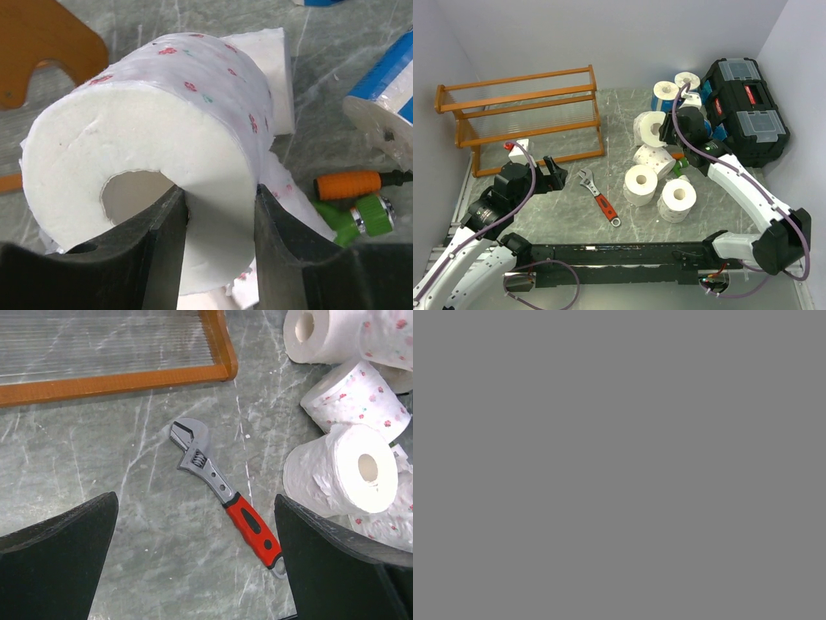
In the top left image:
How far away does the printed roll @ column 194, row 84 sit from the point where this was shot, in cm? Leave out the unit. 12.6
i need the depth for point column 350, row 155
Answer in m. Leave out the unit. 0.335
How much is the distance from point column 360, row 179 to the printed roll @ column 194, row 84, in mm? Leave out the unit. 245
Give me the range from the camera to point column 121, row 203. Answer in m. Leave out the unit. 0.150
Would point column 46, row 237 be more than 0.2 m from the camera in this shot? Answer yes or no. yes
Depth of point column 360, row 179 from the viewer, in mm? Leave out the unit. 306
